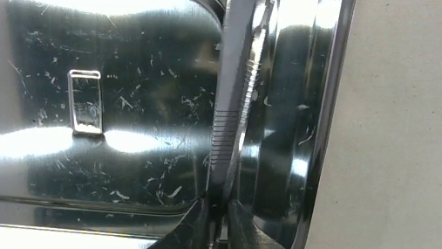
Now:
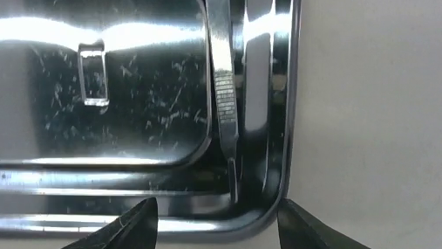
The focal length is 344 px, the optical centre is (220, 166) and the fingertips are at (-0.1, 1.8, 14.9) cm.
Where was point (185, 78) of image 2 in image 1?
[197, 117]
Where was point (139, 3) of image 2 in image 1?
[146, 24]
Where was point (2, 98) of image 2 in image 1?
out of view
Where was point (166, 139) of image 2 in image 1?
[167, 182]
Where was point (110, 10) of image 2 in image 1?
[111, 29]
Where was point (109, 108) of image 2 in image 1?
[103, 142]
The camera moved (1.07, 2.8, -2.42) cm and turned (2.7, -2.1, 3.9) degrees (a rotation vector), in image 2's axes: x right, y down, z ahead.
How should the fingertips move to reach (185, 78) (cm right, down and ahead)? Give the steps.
Match in image 1: (197, 117)
Lens distortion: small
Corrected for the turn = (197, 117) rotated by (-2.7, 2.1, -3.9) degrees = (207, 135)
Shift in y = 135 - 78 = 57 px
Pixels from centre = 135 - 166 = -31 px
Depth = (focal length * move down - pixels from centre * move ahead) / shift = (344 * 2.8 - (-31) * (-2.42)) / 57 = (963.2 - 75.02) / 57 = 888.18 / 57 = 15.6 cm
Right of the camera = (x - centre x) * depth / focal length = (185 - 220) * 15.6 / 344 = -1.6 cm
Down from the camera = (y - centre y) * depth / focal length = (78 - 166) * 15.6 / 344 = -4.0 cm
Offset = (right, down, depth) - fingertips = (-1.6, -4.0, 15.6) - (-0.1, 1.8, 14.9) = (-1.5, -5.8, 0.7) cm
Between the fingers? no
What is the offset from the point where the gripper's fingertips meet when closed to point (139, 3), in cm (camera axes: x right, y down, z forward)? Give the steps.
Match in image 1: (146, 24)
Lens distortion: small
Corrected for the turn = (146, 24) rotated by (-2.7, 2.1, -3.9) degrees = (152, 48)
Shift in y = 48 - 3 = 45 px
Pixels from centre = 48 - 166 = -118 px
Depth = (focal length * move down - pixels from centre * move ahead) / shift = (344 * 2.8 - (-118) * (-2.42)) / 45 = (963.2 - 285.56) / 45 = 677.64 / 45 = 15.1 cm
Right of the camera = (x - centre x) * depth / focal length = (139 - 220) * 15.1 / 344 = -3.6 cm
Down from the camera = (y - centre y) * depth / focal length = (3 - 166) * 15.1 / 344 = -7.2 cm
Offset = (right, down, depth) - fingertips = (-3.6, -7.2, 15.1) - (-0.1, 1.8, 14.9) = (-3.5, -9.0, 0.2) cm
Between the fingers? no
